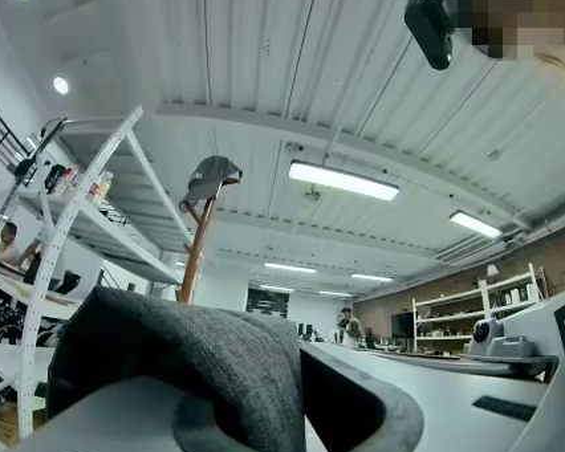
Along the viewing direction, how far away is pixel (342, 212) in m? 3.10m
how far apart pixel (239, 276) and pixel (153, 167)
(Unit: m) 3.31m
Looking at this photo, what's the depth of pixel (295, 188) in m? 2.73m
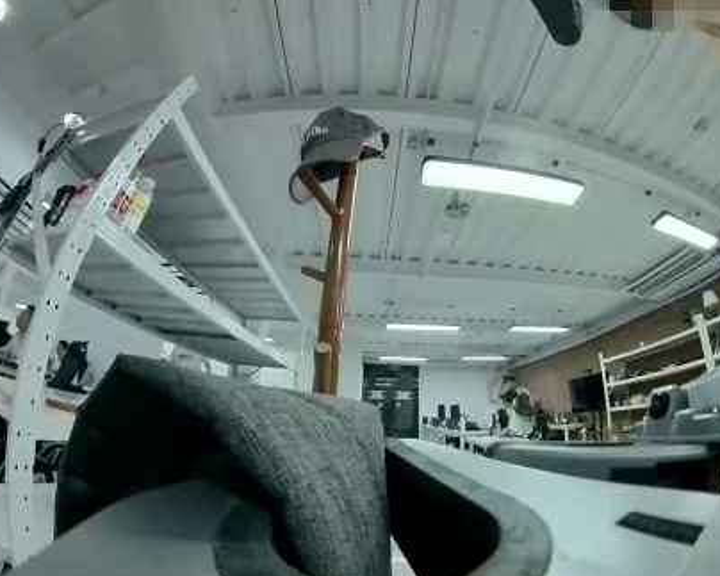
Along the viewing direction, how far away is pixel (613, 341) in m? 3.63m
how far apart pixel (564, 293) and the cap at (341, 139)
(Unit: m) 4.35m
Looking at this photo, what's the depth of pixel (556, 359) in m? 4.63m
